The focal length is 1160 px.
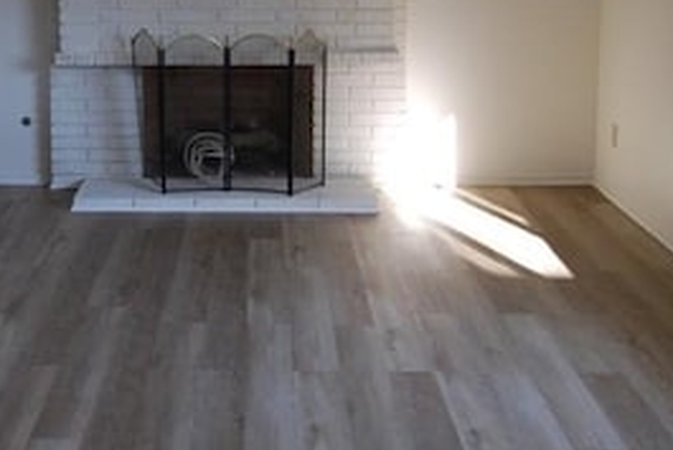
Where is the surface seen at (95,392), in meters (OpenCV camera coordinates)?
(-0.73, 0.50, 3.49)

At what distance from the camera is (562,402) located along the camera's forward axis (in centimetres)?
355

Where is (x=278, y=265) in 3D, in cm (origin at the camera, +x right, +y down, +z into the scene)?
(-24, 17, 482)

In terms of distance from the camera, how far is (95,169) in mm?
6083

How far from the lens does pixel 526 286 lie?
4.62m

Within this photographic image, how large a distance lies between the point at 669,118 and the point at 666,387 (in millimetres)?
1795

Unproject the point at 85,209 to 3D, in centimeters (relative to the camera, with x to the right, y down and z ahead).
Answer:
(-123, -7, 558)

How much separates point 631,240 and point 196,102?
2249mm

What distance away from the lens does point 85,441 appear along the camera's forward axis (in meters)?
3.17

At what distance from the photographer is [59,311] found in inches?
165

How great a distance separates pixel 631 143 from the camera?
5.69 meters

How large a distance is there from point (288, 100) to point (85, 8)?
1.16 m

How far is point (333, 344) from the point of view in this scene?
3.95 meters

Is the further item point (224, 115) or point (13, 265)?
point (224, 115)

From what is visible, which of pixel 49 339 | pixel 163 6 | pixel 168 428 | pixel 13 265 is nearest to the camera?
pixel 168 428

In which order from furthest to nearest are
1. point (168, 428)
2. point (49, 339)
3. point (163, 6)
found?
point (163, 6) > point (49, 339) > point (168, 428)

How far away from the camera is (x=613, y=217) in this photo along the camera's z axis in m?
5.69

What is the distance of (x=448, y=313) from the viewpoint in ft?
14.1

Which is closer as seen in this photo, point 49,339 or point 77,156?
point 49,339

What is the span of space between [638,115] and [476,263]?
1.24m

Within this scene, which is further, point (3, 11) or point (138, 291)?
point (3, 11)

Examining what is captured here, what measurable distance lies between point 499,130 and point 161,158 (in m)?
1.79

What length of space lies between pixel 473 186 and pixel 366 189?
66 centimetres
